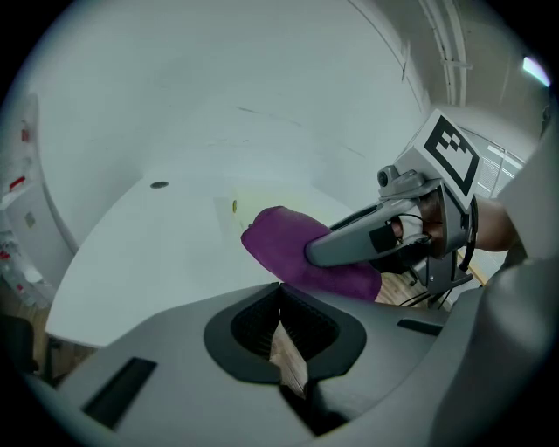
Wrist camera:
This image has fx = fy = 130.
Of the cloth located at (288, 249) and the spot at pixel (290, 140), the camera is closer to the cloth located at (288, 249).
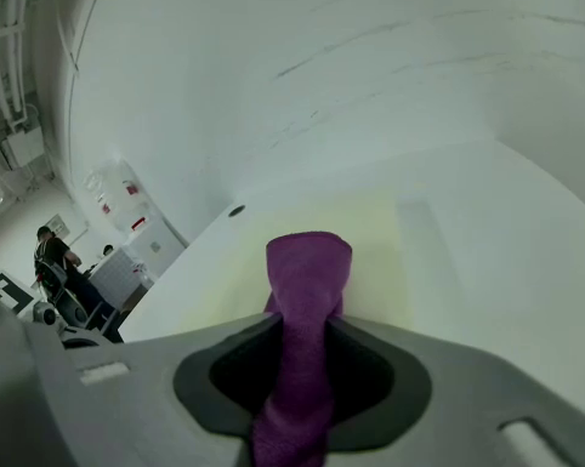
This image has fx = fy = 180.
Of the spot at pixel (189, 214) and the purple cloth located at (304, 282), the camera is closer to the purple cloth located at (304, 282).
